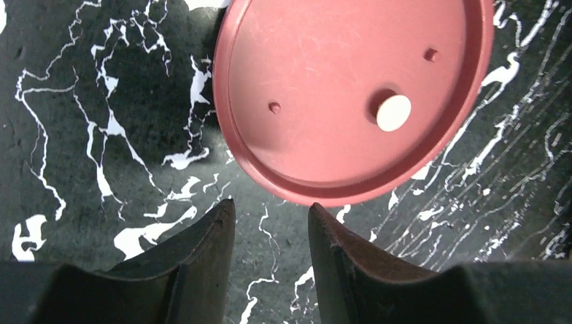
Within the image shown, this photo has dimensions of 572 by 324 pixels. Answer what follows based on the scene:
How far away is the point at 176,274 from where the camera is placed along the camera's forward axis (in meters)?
0.06

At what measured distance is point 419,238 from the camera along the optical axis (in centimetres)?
26.1

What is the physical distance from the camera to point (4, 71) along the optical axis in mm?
117

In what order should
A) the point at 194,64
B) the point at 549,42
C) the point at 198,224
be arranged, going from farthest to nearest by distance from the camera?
the point at 549,42 → the point at 194,64 → the point at 198,224

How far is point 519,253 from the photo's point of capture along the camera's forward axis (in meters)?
0.33

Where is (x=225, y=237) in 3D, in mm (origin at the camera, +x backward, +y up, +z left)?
(-118, -29, 23)

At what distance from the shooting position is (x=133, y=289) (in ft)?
0.14

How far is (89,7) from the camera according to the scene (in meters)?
0.12

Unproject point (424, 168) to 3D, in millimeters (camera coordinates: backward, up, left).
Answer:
(-221, -5, -96)

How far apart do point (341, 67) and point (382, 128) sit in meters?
0.04

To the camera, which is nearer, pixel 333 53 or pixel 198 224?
pixel 198 224

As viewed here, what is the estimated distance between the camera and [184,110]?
0.15 meters

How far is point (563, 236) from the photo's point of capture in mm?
340

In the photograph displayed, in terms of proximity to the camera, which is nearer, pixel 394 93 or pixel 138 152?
pixel 138 152

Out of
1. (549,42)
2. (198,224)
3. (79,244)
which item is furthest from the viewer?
(549,42)

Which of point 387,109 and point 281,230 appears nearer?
point 387,109

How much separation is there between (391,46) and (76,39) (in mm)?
141

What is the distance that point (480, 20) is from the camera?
0.16 m

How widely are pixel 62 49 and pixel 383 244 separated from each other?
23.6 cm

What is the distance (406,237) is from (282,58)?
18.2cm

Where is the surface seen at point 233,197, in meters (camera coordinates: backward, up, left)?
(-0.181, -0.020, 0.030)

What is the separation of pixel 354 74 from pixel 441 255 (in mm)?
208

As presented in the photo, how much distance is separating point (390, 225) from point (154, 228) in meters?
0.17
